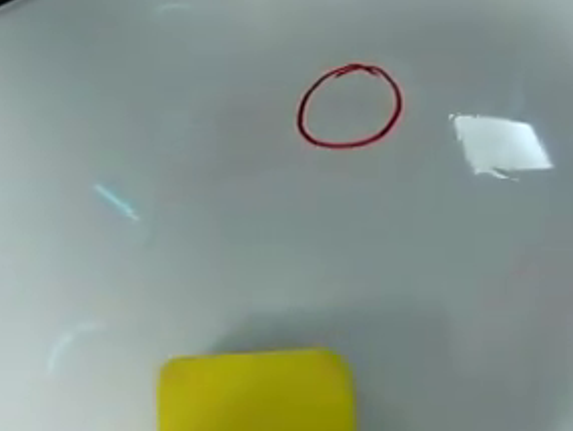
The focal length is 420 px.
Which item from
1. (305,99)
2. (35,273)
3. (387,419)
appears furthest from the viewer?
(305,99)

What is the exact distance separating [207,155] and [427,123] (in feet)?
0.278

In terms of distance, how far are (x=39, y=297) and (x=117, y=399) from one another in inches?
1.97

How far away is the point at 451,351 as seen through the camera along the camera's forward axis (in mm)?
123

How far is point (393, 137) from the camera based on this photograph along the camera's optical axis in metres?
0.155

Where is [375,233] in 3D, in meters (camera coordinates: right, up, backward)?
(0.030, -0.005, -0.139)

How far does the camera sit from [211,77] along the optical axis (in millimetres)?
170

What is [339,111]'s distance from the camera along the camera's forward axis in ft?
0.525

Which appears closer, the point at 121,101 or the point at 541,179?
the point at 541,179

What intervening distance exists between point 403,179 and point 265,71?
0.072 metres

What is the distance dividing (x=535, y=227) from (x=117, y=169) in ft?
0.522

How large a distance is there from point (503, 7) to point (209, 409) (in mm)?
238

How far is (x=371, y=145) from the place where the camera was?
0.503 ft

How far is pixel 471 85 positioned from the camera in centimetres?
16.6

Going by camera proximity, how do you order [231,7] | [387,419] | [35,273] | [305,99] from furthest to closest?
1. [231,7]
2. [305,99]
3. [35,273]
4. [387,419]

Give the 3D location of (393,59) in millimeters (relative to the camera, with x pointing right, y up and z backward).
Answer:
(46, 70, -172)

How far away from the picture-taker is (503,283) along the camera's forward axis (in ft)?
0.431

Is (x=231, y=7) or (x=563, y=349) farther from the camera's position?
(x=231, y=7)

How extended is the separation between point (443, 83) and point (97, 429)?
7.39 inches

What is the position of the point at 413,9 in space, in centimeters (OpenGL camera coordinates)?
(6.2, 10.6, -18.7)

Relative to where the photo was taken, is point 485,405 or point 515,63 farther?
point 515,63

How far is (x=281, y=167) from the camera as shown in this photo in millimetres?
150

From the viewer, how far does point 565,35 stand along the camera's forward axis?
0.612 ft
